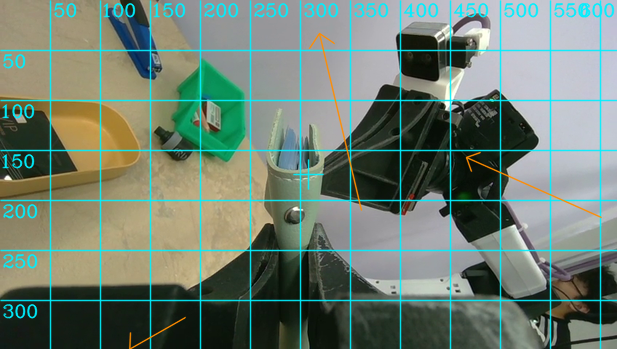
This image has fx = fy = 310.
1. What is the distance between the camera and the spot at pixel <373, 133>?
about 10.0 inches
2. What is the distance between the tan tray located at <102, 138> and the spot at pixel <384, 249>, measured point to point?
about 25.8 inches
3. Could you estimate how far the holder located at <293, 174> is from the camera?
about 3.9 inches
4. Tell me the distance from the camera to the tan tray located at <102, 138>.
about 17.5 inches
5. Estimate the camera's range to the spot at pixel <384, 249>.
about 31.9 inches
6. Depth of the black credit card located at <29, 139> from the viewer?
about 13.5 inches
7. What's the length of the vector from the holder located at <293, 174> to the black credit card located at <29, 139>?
about 15.5 inches
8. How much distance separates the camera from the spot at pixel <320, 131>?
about 30.4 inches
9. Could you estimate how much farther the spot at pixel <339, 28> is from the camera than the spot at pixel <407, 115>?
about 17.6 inches
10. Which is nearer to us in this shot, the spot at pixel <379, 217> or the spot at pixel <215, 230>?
the spot at pixel <215, 230>
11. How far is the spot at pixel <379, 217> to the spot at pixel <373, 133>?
about 22.2 inches
